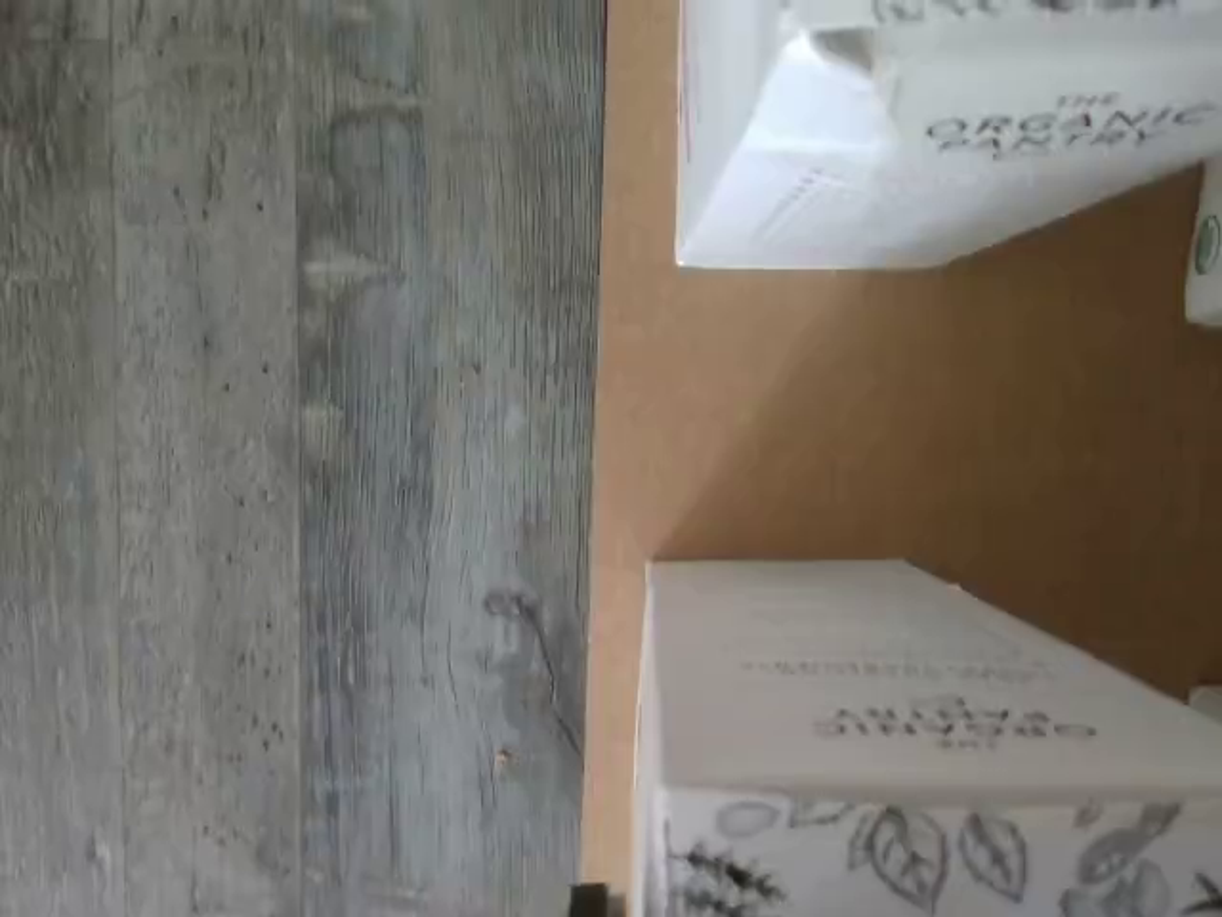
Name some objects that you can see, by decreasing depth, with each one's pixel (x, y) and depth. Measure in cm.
1. brown cardboard sheet: [1033, 423]; 29.0 cm
2. white box: [839, 132]; 13.3 cm
3. white box: [863, 738]; 12.3 cm

